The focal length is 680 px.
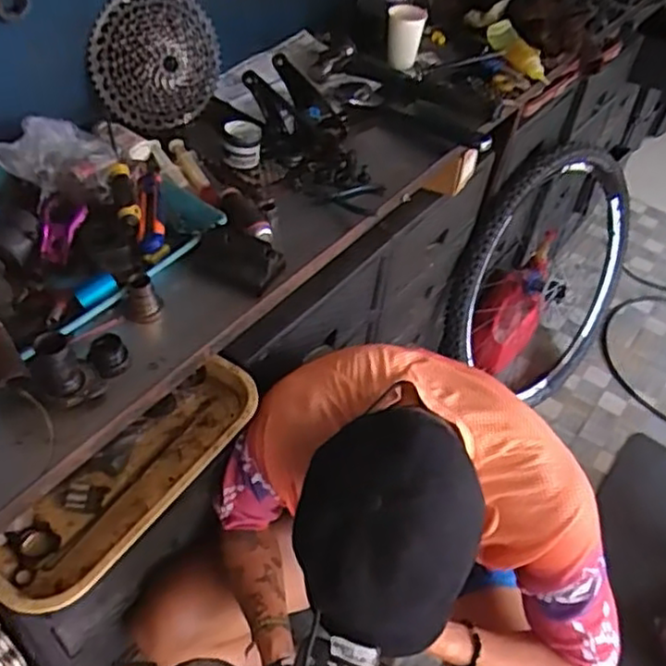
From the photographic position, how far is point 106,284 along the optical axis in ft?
2.448

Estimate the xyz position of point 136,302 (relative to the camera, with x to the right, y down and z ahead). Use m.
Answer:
(-0.214, -0.034, 0.745)

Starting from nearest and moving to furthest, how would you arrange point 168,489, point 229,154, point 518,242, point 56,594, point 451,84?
point 56,594 → point 168,489 → point 229,154 → point 451,84 → point 518,242

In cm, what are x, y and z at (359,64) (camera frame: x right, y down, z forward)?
(4.4, -44.6, 113.5)

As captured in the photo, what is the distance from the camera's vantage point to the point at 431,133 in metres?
1.076

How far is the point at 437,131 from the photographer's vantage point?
1075 millimetres

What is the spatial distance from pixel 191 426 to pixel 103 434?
0.166m

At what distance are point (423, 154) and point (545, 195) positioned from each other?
80.0 centimetres

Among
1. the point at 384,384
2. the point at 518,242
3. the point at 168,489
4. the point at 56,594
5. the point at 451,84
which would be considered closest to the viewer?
the point at 56,594

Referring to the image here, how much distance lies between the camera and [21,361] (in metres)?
0.677

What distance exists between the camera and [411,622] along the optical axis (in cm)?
62.8

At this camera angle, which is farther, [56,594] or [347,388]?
[347,388]

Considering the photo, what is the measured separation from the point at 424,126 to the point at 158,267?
52.6cm

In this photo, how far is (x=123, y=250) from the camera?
0.783 metres

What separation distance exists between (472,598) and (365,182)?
2.067 feet

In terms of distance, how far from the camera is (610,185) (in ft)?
5.112

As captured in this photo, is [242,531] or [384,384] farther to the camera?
[242,531]

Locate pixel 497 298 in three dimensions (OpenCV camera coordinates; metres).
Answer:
(0.398, -0.084, 1.657)

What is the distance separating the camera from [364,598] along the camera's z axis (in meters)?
0.612

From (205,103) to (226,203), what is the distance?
0.749 ft

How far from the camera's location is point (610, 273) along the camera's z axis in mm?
1769

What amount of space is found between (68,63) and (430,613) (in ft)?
2.541

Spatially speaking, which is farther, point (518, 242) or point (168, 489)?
point (518, 242)
